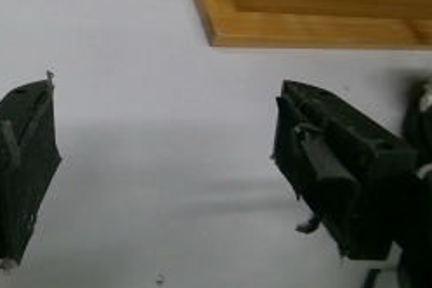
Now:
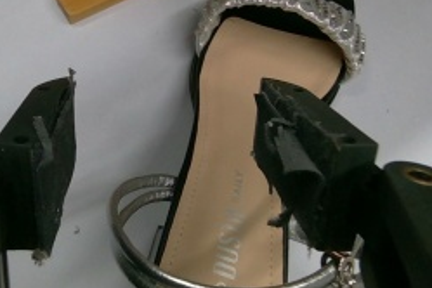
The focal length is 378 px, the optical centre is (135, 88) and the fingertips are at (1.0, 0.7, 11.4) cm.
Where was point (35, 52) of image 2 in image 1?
[164, 57]
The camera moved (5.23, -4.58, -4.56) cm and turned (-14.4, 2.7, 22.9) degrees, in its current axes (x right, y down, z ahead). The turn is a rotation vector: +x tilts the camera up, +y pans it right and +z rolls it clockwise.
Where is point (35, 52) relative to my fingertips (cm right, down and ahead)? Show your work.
Same point in image 1: (164, 57)
Lens distortion: small
With the camera's turn undone = (164, 57) rotated by (14.4, -2.7, -22.9) degrees = (113, -46)
Parallax in y = -46 − 52 = -98 px
Pixels from centre = -46 − 88 = -134 px
Depth = (focal length × move down − pixels from centre × move ahead) ÷ parallax = (378 × (-4.58) − (-134) × (-4.56)) ÷ (-98) = (-1731.24 − 611.04) ÷ (-98) = -2342.28 ÷ (-98) = 23.9 cm
Right of the camera = (x − centre x) × depth ÷ focal length = (35 − 135) × 23.9 ÷ 378 = -6.3 cm
Down from the camera = (y − centre y) × depth ÷ focal length = (52 − 88) × 23.9 ÷ 378 = -2.3 cm
From the fingertips = (right, down, depth) − fingertips = (-6.3, -2.3, 23.9) − (1.0, 0.7, 11.4) = (-7.3, -3.0, 12.5) cm
Between the fingers? no
